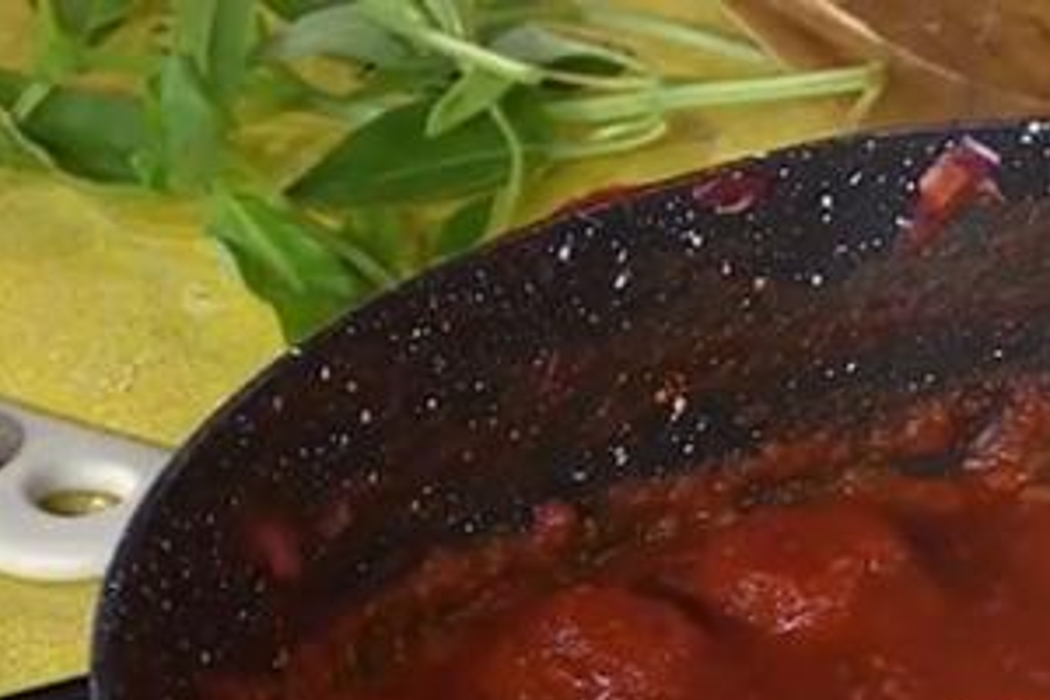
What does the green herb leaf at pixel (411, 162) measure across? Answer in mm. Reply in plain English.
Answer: Width-wise, the green herb leaf at pixel (411, 162) comes in at 18 mm.
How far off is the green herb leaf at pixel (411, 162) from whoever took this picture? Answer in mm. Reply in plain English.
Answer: The green herb leaf at pixel (411, 162) is at a depth of 1142 mm.
